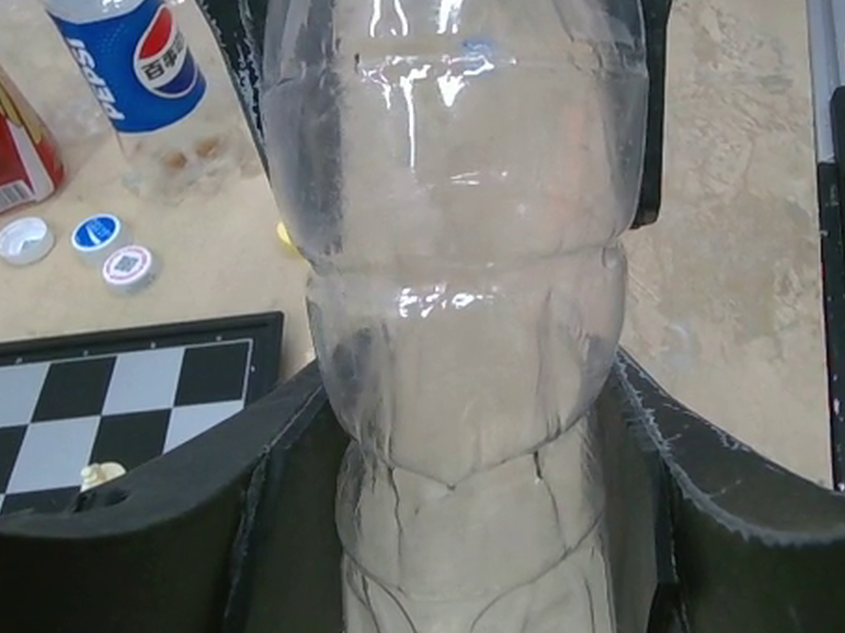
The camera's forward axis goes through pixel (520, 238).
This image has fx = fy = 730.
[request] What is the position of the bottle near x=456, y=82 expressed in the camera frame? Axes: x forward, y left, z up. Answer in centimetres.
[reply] (8.9, 0.8, 1.9)
